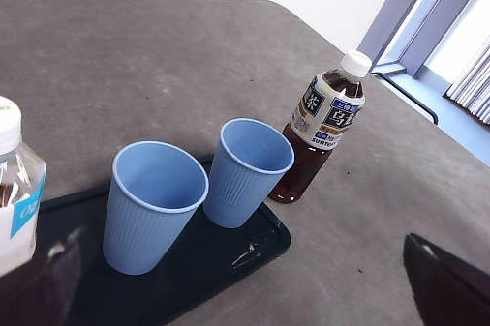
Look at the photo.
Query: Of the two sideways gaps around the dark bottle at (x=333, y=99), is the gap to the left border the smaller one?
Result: no
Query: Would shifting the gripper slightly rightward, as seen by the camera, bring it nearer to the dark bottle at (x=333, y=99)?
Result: yes
